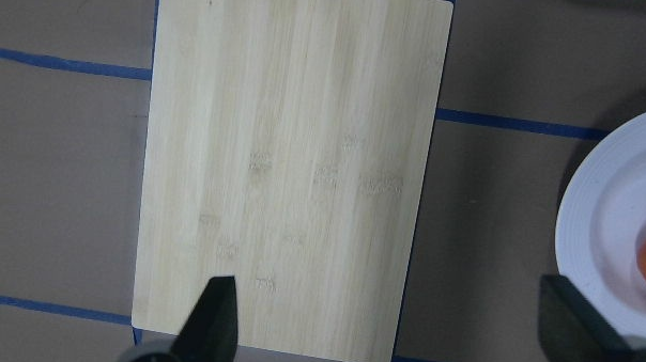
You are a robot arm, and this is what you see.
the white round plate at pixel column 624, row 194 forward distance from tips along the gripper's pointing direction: 0.25 m
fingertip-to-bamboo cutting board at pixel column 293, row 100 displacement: 0.06 m to the left, 0.04 m up, 0.26 m forward
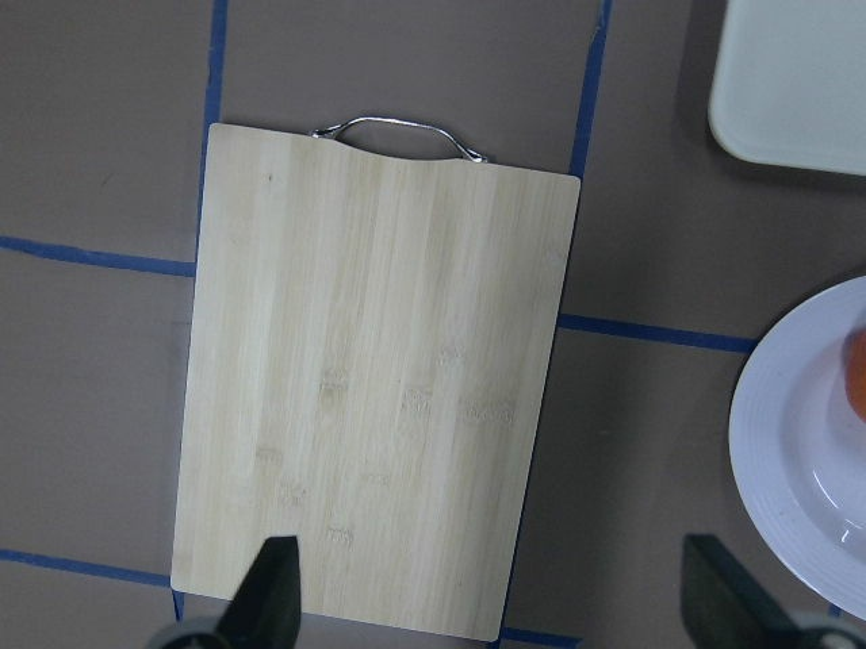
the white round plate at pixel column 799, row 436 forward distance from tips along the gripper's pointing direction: 0.25 m
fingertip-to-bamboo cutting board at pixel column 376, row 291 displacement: 0.05 m to the left, 0.05 m up, 0.26 m forward
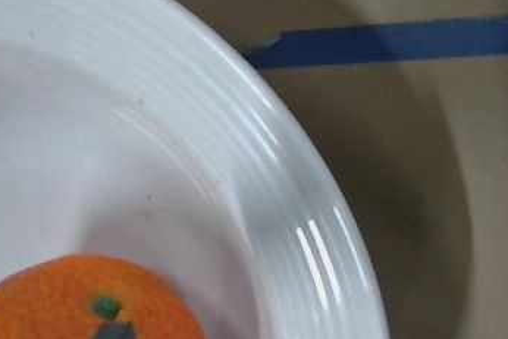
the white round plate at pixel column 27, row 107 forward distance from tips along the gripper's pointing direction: 0.04 m
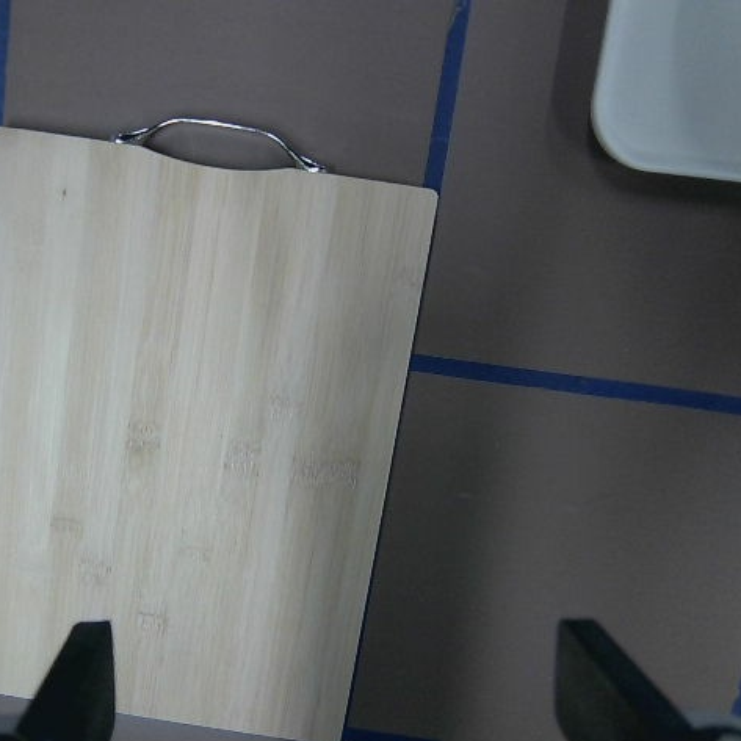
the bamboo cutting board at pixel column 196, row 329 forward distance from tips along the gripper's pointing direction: 0.24 m
